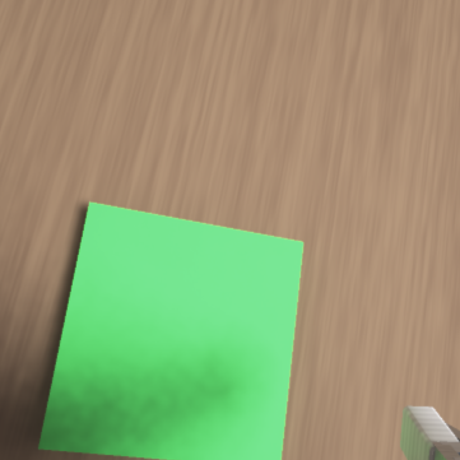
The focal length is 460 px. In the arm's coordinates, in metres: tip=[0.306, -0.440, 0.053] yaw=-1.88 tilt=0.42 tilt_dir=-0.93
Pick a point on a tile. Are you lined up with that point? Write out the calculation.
Tile: pixel (175, 342)
Going straight down, the gripper lands at: (166, 389)
Error right in the image ≈ 0.001 m
Error up in the image ≈ 0.015 m
Image right, in the arm's axes = (cos(yaw), sin(yaw)) = (cos(-1.88), sin(-1.88)) = (-0.304, -0.953)
Image up, in the arm's axes = (-sin(yaw), cos(yaw)) = (0.953, -0.304)
Move = error right × image right + error up × image up = 0.001 × (-0.304, -0.953) + 0.015 × (0.953, -0.304) = (0.014, -0.006) m
Goal = tip + move = (0.306, -0.440) + (0.014, -0.006) = (0.320, -0.446) m
Length of the move = √(0.014² + (-0.006)²) = 0.015 m
Lined up (within 0.02 m)? 0.015 < 0.02, so yes
